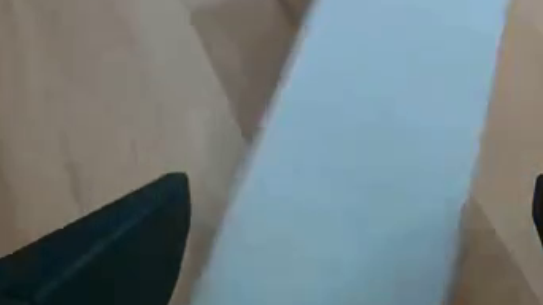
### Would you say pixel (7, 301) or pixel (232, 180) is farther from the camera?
Pixel (232, 180).

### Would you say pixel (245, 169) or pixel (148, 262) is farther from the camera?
Pixel (245, 169).

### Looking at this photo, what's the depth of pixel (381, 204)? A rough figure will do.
12 cm.

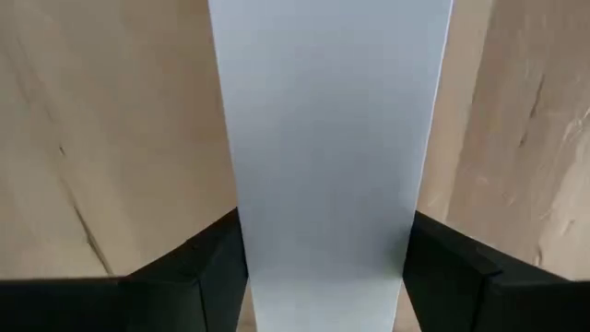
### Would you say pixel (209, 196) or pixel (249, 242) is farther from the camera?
Pixel (209, 196).

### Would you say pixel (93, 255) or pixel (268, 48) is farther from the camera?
Pixel (93, 255).

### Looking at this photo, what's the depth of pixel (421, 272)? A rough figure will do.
8 cm.

